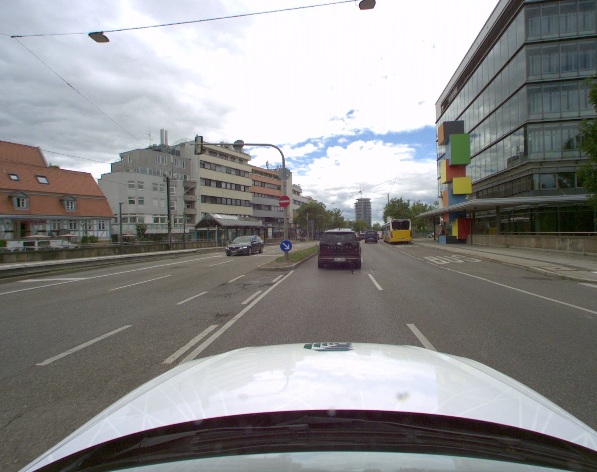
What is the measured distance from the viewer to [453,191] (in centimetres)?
2757

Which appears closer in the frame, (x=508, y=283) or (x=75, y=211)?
(x=508, y=283)

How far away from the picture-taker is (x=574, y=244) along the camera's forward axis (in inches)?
534

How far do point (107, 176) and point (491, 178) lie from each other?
2414 inches

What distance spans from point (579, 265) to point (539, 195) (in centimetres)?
1697

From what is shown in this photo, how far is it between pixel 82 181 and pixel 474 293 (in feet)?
175

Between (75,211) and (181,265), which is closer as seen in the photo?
(181,265)

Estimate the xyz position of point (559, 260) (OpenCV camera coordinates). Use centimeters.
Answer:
(1084, 100, 1132)

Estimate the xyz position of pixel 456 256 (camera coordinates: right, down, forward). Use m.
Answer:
(9.36, 1.18, 16.58)

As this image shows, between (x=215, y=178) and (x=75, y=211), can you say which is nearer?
(x=75, y=211)

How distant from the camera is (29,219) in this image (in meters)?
35.6

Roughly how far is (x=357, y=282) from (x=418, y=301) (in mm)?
2789

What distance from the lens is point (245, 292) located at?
313 inches

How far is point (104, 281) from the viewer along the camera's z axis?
442 inches

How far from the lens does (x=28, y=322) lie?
5.90 m

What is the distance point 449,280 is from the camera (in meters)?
9.00

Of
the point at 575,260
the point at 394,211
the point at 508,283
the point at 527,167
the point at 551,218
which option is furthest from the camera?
the point at 394,211

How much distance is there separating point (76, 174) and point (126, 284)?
45816 millimetres

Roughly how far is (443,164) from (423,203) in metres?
36.7

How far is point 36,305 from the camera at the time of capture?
7.55 metres

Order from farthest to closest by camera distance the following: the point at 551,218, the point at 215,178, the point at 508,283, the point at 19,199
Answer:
the point at 215,178, the point at 19,199, the point at 551,218, the point at 508,283

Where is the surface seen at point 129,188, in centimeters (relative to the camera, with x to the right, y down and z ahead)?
(-3204, -892, 5927)

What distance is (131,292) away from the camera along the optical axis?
28.6 feet
